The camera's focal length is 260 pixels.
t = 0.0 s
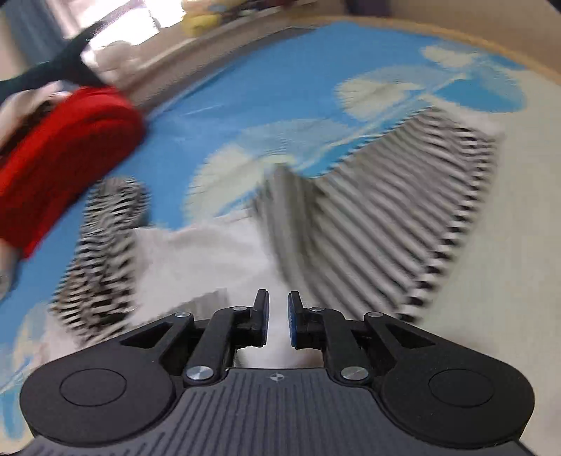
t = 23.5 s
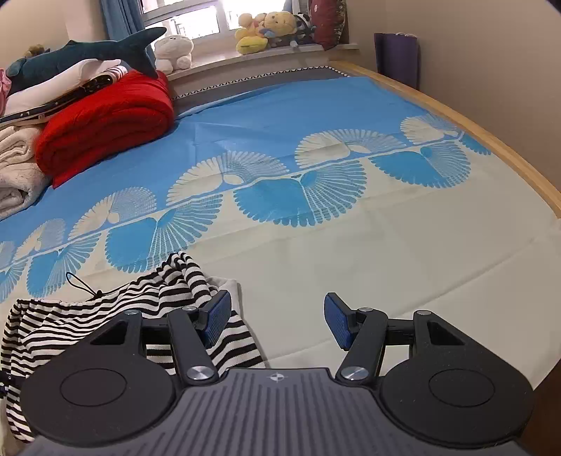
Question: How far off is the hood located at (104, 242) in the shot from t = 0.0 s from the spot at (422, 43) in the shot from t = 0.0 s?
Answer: 83.2 cm

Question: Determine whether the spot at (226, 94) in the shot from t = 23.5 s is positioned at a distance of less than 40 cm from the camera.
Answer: No

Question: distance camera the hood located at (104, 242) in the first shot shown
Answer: 34.2 cm

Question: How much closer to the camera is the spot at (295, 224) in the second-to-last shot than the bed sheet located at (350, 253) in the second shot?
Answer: 10.0 cm

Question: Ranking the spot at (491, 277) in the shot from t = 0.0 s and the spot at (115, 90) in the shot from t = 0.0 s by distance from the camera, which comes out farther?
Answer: The spot at (115, 90) in the shot from t = 0.0 s

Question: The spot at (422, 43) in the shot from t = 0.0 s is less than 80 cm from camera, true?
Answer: Yes

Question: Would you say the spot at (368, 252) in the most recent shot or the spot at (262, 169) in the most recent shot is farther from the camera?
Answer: The spot at (262, 169) in the most recent shot

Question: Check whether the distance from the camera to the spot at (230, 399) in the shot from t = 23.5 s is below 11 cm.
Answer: Yes

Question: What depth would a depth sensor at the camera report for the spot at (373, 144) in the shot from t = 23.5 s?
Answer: 52.5 cm

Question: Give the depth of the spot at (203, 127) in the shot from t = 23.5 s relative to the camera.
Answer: 77.0 cm

